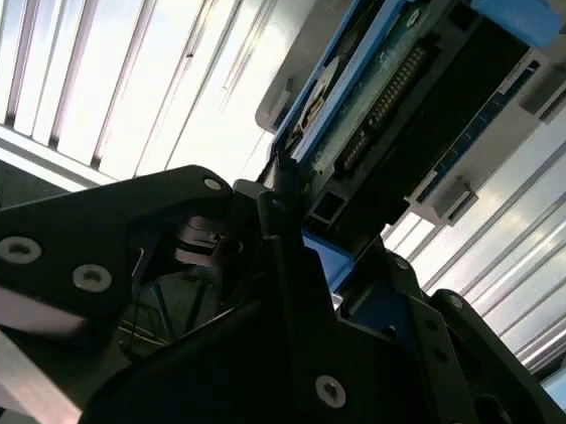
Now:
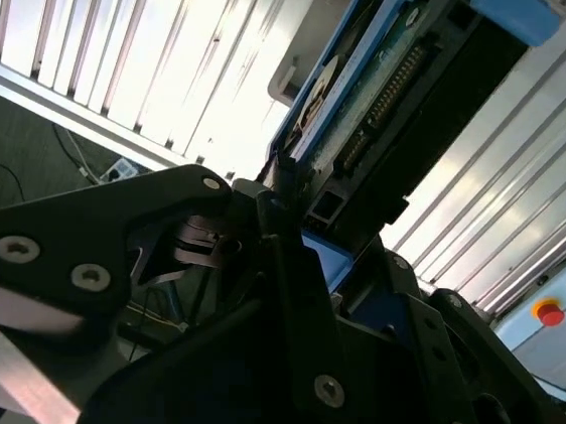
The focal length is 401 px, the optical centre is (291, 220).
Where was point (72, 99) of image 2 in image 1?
[11, 126]
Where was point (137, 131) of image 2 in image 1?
[96, 166]
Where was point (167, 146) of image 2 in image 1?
hidden
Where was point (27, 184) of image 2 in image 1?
[9, 197]
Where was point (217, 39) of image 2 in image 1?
[190, 54]
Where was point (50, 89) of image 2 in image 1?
out of view
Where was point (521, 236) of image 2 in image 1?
out of view
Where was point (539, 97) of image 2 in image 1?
out of view
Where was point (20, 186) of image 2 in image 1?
[1, 199]
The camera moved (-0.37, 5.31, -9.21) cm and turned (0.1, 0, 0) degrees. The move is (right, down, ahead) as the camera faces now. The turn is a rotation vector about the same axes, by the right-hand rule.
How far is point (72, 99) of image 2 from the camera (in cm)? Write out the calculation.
Match in image 1: (11, 126)
Lens distortion: small
Corrected for the turn = (11, 126) rotated by (-0.1, 0, 0) degrees = (11, 127)
Disparity in x = 11 − 72 = -61 px
Pixels from centre = 11 − 291 = -280 px
Depth = (focal length × move right − pixels from centre × move ahead) / disparity = (401 × (-0.37) − (-280) × (-9.21)) / (-61) = (-148.37 − 2578.8) / (-61) = -2727.17 / (-61) = 44.7 cm
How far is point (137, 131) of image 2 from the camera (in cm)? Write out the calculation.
Match in image 1: (96, 166)
Lens distortion: small
Corrected for the turn = (96, 166) rotated by (-0.1, 0, 0) degrees = (96, 167)
Disparity in x = 96 − 137 = -41 px
Pixels from centre = 96 − 291 = -195 px
Depth = (focal length × move right − pixels from centre × move ahead) / disparity = (401 × (-0.37) − (-195) × (-9.21)) / (-41) = (-148.37 − 1795.95) / (-41) = -1944.32 / (-41) = 47.4 cm
